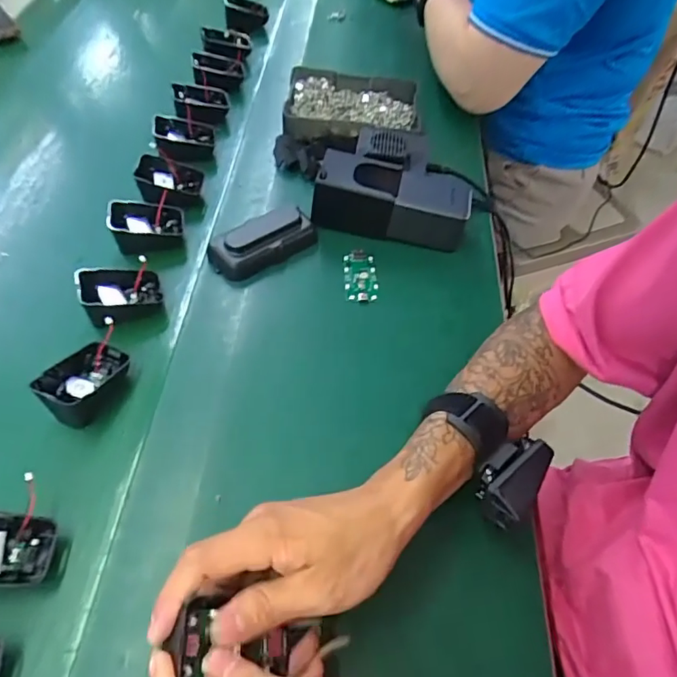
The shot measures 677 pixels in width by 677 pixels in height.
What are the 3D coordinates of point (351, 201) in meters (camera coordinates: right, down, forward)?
(0.013, -0.138, 0.521)

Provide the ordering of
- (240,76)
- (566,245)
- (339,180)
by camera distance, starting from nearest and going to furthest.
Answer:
(339,180)
(240,76)
(566,245)

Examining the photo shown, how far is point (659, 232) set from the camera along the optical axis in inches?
12.95

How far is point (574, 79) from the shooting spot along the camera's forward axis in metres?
0.721

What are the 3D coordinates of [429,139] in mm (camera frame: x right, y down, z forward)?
(107, -234, 611)

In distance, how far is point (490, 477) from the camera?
0.349m

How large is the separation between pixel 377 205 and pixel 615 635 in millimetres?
418

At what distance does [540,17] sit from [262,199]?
15.77 inches

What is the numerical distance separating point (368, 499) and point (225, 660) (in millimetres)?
111

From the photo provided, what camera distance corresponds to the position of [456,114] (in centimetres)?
66.8

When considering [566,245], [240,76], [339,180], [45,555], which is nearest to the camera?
[45,555]

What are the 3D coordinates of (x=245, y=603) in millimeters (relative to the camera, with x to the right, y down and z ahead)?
(-49, 140, 275)

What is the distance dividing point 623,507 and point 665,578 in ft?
0.252

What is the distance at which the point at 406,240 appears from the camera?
0.547 m

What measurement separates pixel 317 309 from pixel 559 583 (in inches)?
12.52

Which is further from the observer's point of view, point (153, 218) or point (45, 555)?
point (153, 218)

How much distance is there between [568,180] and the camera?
2.671ft

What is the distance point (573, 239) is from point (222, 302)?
28.02 inches

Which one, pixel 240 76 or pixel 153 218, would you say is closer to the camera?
pixel 153 218

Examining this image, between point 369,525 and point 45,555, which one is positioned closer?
point 369,525

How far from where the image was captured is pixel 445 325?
50.8 centimetres

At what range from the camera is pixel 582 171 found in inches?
31.77

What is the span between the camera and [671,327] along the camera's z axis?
331 mm
